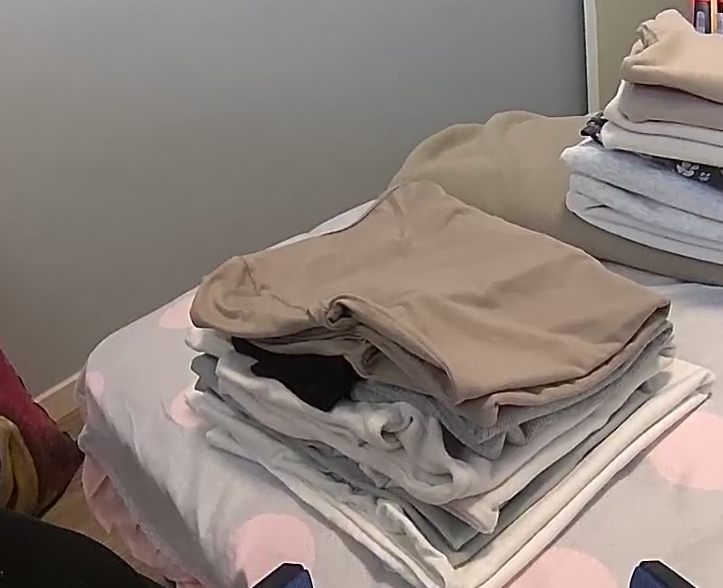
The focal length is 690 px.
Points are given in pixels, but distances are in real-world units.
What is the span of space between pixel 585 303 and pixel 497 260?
0.199ft

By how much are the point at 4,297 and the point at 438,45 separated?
4.289 ft

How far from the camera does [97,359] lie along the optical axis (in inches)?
25.26

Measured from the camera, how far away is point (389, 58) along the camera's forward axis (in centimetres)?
182.8

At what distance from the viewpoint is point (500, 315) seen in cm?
34.9

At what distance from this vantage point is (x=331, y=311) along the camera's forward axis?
317 mm

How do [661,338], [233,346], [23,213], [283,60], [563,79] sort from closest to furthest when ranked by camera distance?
[661,338], [233,346], [23,213], [283,60], [563,79]

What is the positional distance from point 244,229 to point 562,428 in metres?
1.48

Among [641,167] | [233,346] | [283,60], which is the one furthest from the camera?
[283,60]

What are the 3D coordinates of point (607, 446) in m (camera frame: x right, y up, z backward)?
(0.126, -0.077, -0.338)

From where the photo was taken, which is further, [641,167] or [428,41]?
[428,41]

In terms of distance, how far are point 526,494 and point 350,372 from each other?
4.13 inches

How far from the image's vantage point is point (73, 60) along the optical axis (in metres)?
1.35

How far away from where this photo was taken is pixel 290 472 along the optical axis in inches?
15.26

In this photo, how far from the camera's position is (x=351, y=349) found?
0.32 m

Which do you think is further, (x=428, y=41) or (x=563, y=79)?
(x=563, y=79)

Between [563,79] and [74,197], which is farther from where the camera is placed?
[563,79]

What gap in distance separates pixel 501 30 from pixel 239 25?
2.824ft

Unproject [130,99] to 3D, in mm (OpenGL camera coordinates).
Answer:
(-519, 442, -1456)

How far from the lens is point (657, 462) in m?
0.34

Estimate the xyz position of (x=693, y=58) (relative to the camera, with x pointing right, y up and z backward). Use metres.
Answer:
(0.261, 0.205, -0.506)

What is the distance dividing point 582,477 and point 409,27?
5.650 ft

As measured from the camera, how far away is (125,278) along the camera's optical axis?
1566mm
